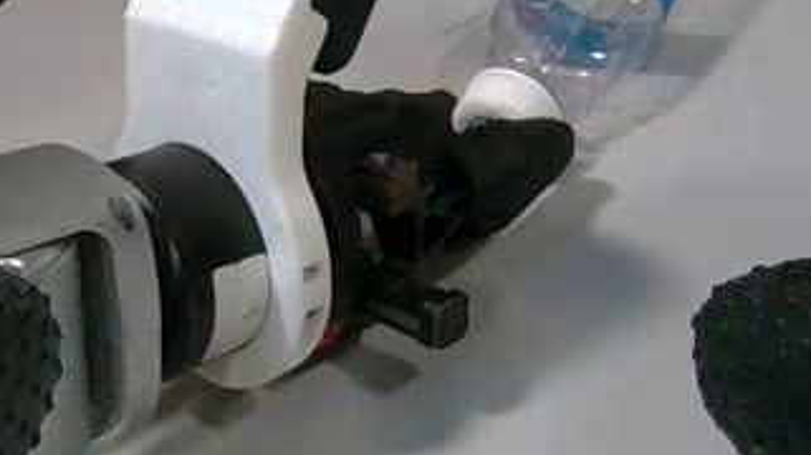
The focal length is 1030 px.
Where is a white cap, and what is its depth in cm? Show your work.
Position in the image: (501, 92)
Edges: (458, 101), (546, 92)
Apparent span = sqrt((546 - 458)**2 + (101 - 92)**2) = 88 px
Physical span ~ 2.6 cm
Depth = focal length * physical span / apparent span = 1030 * 2.6 / 88 = 30.4 cm
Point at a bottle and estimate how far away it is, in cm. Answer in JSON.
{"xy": [584, 3], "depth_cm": 32.7}
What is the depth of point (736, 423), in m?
0.096
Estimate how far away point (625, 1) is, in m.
0.329
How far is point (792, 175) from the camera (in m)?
0.288
